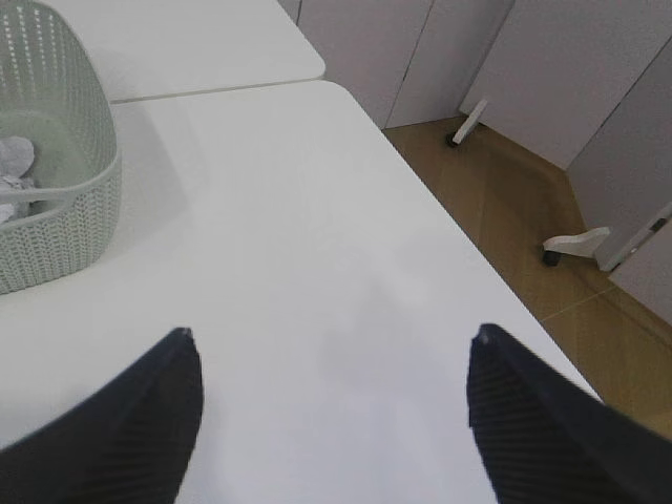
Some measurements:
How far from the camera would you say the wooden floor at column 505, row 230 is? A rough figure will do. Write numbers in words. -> five feet
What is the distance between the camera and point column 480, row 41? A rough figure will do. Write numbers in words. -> five feet
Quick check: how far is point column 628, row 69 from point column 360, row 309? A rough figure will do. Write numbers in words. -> four feet
